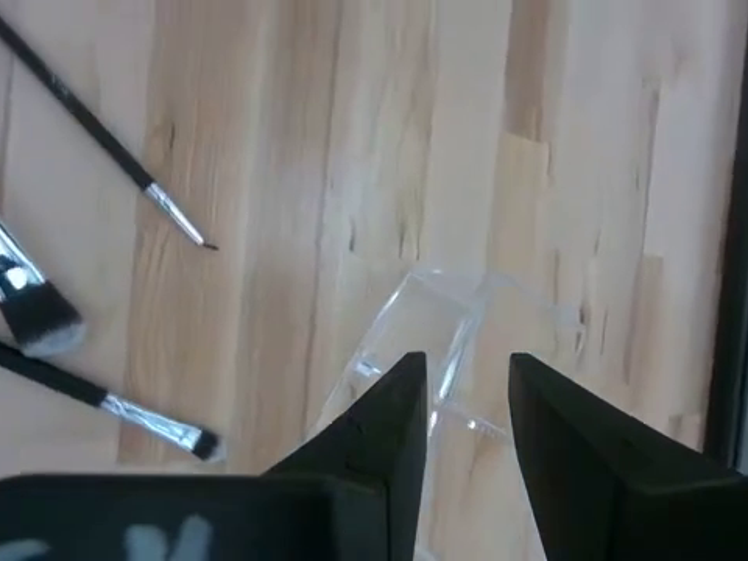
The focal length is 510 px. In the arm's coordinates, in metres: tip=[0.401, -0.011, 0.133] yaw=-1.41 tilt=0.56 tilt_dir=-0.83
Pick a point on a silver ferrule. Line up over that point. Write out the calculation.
Silver ferrule: pixel (8, 271)
Spot straight below the gripper: (305, 306)
Offset right in the picture ≈ -0.108 m
Offset up in the picture ≈ 0.017 m
Picture right, in the arm's axes = (cos(yaw), sin(yaw)) = (cos(-1.41), sin(-1.41)) = (0.160, -0.987)
Picture up, in the arm's axes = (-sin(yaw), cos(yaw)) = (0.987, 0.160)
Move = offset right * picture right + offset up * picture up = -0.108 * (0.160, -0.987) + 0.017 * (0.987, 0.160) = (-0.001, 0.109) m
Goal = tip + move = (0.401, -0.011) + (-0.001, 0.109) = (0.400, 0.098) m
Distance to move = sqrt((-0.001)^2 + 0.109^2) = 0.109 m
Already lined up (within 0.02 m)? 0.109 >= 0.02, so no
